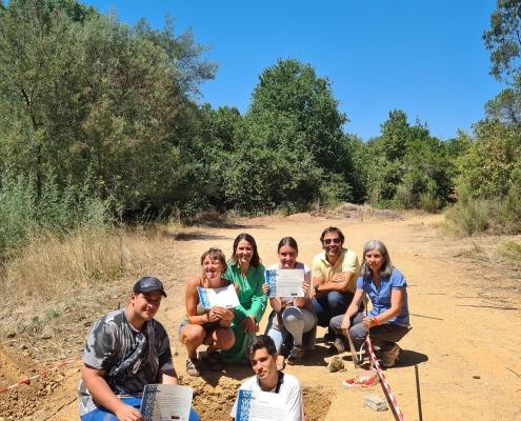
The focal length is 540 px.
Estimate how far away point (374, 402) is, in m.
4.320
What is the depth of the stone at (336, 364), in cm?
512.1
